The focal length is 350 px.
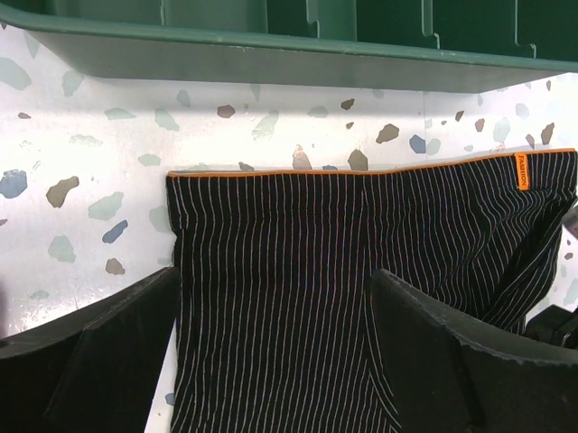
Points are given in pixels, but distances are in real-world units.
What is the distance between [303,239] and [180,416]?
0.132 metres

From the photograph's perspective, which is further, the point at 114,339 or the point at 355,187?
the point at 355,187

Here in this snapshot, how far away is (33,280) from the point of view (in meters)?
0.184

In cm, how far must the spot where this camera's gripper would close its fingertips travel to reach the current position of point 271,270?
7.3

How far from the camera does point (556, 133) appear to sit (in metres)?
0.292

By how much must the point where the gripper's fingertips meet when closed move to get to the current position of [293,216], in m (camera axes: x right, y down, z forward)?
(0.008, -0.026, 0.075)

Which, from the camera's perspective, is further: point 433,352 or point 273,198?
point 273,198

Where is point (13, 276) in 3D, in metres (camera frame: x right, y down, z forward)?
(-0.147, 0.030, 0.181)

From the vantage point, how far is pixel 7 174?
17.7 centimetres

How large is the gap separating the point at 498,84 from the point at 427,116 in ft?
0.154

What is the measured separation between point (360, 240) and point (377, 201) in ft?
0.094

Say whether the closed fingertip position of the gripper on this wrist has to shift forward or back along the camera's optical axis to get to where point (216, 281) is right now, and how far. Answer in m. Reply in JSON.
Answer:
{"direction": "forward", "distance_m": 0.063}

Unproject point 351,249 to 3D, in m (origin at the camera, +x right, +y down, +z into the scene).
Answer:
(0.038, 0.020, 0.236)

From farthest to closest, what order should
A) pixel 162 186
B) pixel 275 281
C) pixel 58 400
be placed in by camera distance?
pixel 275 281 → pixel 162 186 → pixel 58 400

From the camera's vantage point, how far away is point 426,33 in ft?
0.546

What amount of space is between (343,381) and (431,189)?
0.148 meters

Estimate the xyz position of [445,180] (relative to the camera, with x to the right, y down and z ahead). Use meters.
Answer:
(0.109, -0.028, 0.254)

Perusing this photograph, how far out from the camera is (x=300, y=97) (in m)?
0.221

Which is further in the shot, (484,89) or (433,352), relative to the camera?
(484,89)

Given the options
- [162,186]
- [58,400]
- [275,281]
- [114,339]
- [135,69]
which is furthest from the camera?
[275,281]

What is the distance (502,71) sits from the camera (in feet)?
0.595

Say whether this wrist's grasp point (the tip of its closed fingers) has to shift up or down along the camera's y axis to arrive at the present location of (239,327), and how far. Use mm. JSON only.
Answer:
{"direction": "down", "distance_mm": 43}

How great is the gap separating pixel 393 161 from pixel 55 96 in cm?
20.5

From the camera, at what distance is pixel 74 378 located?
76 mm

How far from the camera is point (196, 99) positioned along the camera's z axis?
0.202 meters

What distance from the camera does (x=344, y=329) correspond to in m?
0.237

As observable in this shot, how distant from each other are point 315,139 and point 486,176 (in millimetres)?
136
